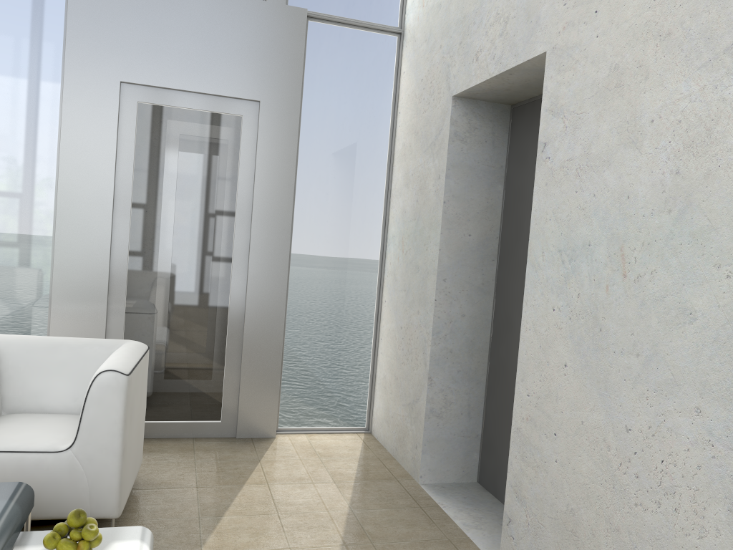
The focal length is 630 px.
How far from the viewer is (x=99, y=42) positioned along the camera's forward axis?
3.61 meters

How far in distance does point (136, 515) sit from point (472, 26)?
9.22 ft

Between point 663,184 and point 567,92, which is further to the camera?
point 567,92

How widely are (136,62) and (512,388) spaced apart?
279 centimetres

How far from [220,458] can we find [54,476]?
3.90 feet

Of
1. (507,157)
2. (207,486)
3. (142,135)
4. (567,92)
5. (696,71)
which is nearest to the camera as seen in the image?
(696,71)

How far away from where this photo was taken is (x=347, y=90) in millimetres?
4147

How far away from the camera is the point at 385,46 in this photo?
13.8ft

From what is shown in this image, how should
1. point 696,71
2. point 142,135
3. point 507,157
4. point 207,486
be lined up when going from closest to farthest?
point 696,71, point 207,486, point 507,157, point 142,135

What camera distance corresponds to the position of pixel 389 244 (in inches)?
166

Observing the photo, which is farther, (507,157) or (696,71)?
(507,157)

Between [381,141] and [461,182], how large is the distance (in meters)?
1.00

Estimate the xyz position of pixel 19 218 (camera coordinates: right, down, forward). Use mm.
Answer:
(-1998, -324, 3657)

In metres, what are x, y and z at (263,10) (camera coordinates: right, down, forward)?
(-0.63, -1.60, 3.85)

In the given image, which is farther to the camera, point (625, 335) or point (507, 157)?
point (507, 157)

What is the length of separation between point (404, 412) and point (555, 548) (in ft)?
5.14

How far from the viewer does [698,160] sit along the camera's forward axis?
1733mm

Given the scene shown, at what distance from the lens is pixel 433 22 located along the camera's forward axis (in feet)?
12.1

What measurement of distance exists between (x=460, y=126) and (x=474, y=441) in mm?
1735

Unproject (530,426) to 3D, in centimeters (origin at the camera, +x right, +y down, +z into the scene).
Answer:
(63, 58, 245)

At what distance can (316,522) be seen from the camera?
2.90 metres

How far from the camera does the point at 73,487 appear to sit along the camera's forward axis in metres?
2.54

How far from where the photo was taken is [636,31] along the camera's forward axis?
2009mm
